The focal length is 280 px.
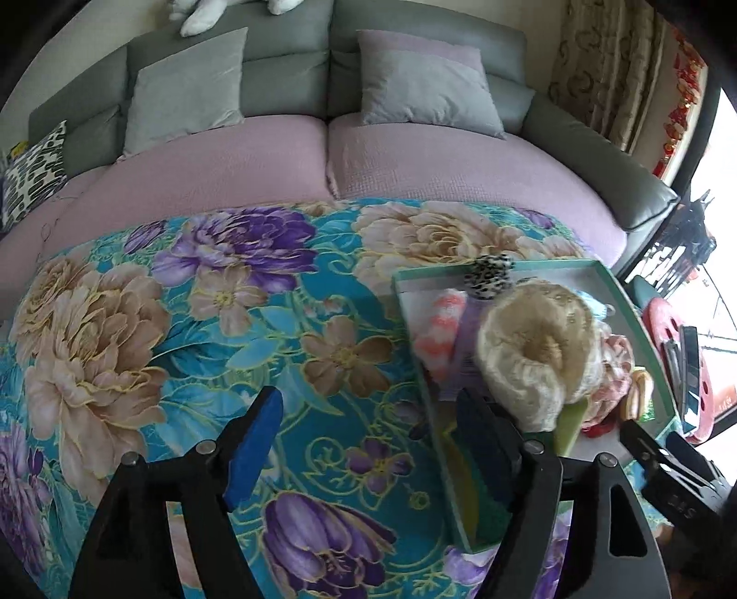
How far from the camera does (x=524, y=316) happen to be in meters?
0.15

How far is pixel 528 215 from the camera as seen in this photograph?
0.39 metres

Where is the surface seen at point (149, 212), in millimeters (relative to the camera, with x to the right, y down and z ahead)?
(-353, -170, 333)

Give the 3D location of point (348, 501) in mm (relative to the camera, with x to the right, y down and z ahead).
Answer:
(-13, 125, 163)

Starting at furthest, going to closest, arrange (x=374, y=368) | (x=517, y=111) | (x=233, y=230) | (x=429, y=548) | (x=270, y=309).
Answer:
(x=517, y=111)
(x=233, y=230)
(x=270, y=309)
(x=374, y=368)
(x=429, y=548)

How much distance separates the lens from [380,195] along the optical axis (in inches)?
15.91

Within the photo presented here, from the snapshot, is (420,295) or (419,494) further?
(420,295)

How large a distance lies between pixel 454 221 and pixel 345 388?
259 millimetres

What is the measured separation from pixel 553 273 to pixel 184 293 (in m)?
0.41

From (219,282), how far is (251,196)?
0.591 feet

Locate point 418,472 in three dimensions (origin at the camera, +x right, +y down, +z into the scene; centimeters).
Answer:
(3.6, 10.9, 17.6)

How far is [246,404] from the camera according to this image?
0.19m

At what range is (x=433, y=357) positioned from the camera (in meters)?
0.18

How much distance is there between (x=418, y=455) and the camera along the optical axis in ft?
0.60

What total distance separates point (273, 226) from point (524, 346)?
28.7 cm

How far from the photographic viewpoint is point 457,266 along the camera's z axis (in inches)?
9.78

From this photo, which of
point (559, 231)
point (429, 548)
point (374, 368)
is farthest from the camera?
point (559, 231)

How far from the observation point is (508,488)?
6.3 cm

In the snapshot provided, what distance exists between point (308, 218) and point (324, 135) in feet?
1.50

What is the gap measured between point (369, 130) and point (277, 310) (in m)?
0.53

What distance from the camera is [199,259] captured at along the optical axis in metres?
0.27

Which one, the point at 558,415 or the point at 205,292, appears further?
the point at 205,292
